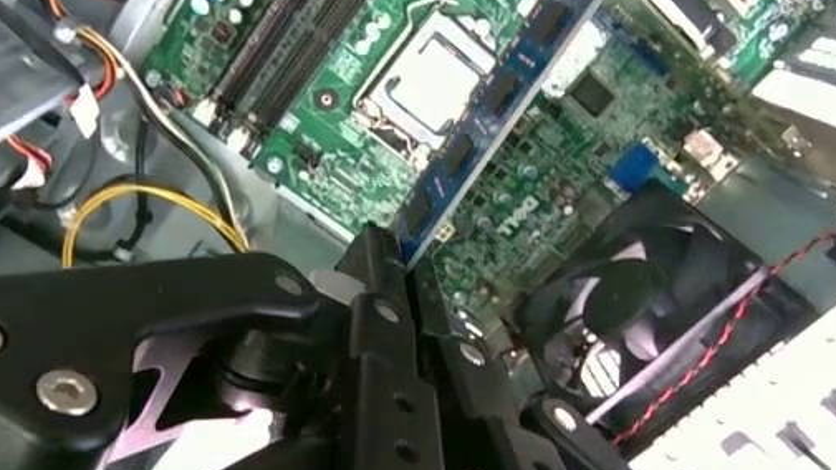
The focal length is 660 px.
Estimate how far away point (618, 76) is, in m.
0.324
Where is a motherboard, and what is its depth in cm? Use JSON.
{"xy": [346, 50], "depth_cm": 31.4}
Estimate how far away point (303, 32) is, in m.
0.305
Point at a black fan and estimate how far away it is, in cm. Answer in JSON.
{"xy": [659, 265], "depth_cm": 27.1}
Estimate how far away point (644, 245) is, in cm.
28.3
